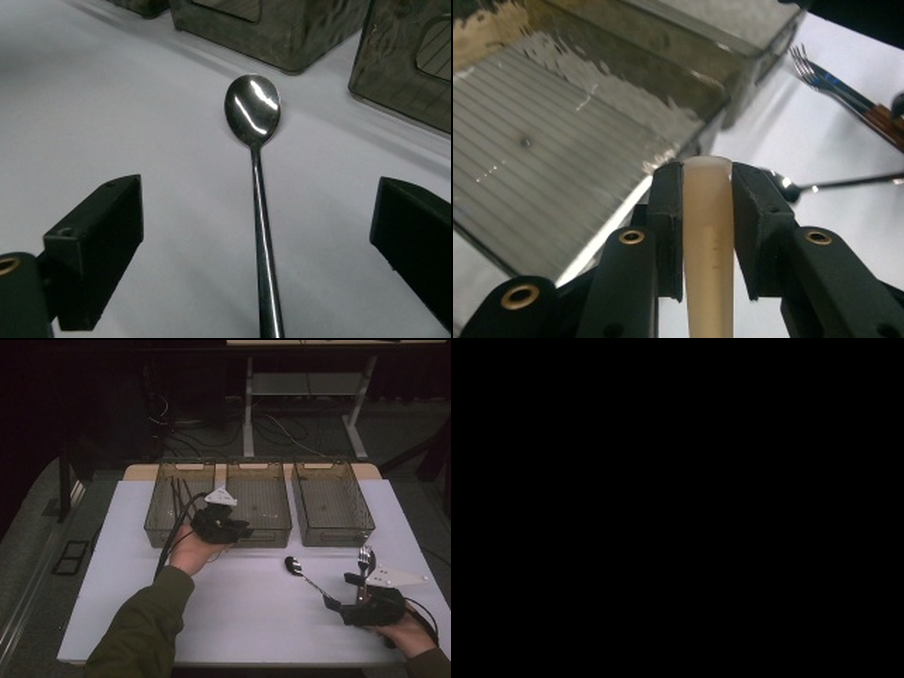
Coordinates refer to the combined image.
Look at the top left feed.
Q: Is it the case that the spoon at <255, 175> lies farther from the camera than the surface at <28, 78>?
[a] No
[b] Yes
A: [a] No
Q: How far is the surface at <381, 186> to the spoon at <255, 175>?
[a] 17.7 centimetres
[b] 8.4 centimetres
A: [b] 8.4 centimetres
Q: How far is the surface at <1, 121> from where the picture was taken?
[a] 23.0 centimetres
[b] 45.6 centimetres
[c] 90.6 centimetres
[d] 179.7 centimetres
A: [a] 23.0 centimetres
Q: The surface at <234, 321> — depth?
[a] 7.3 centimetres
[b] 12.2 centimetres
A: [b] 12.2 centimetres
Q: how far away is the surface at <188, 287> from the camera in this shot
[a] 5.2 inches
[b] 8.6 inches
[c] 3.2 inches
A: [a] 5.2 inches
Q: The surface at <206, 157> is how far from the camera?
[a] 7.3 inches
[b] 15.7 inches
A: [a] 7.3 inches
